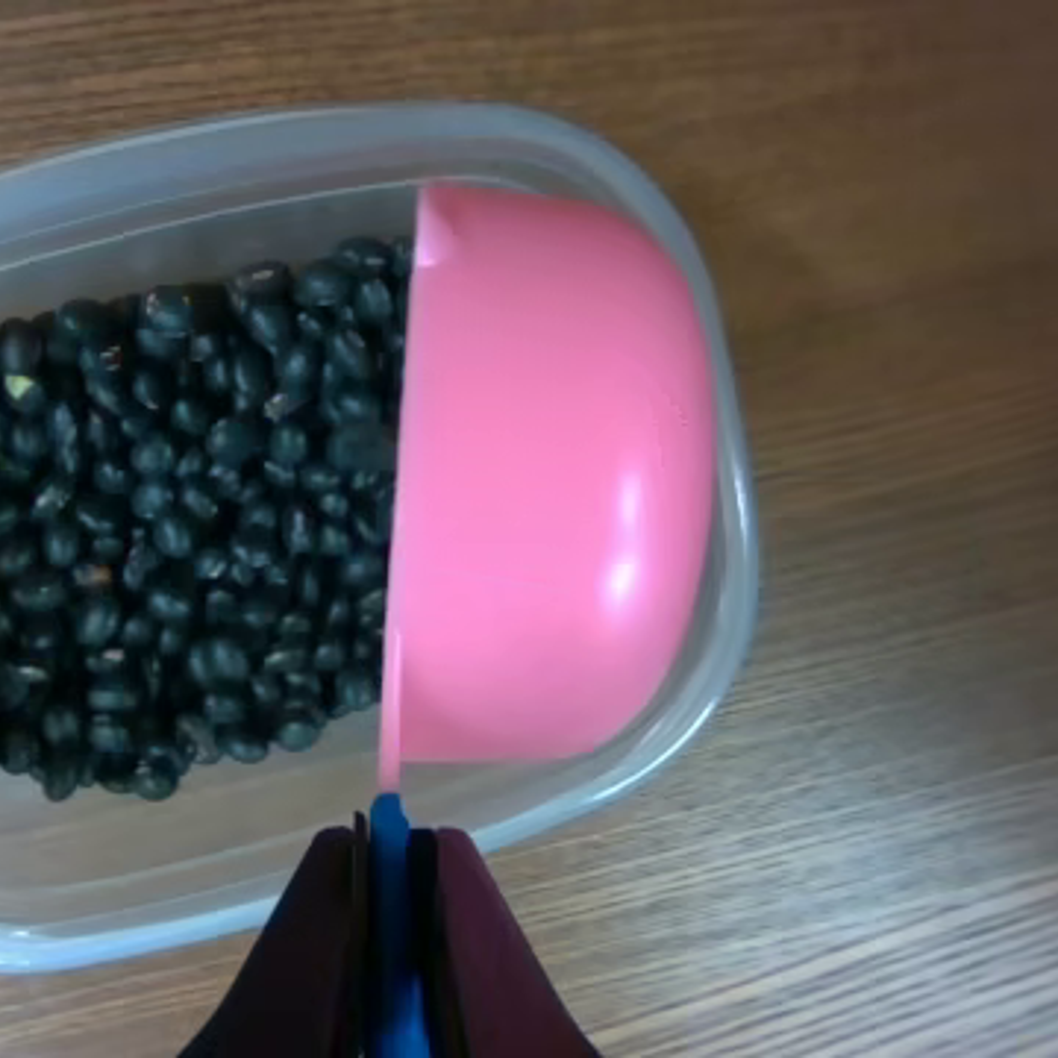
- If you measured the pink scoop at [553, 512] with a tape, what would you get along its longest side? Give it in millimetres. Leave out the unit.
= 62
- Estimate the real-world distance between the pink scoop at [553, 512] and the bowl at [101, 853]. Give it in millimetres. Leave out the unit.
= 169
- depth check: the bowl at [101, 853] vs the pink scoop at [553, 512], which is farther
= bowl
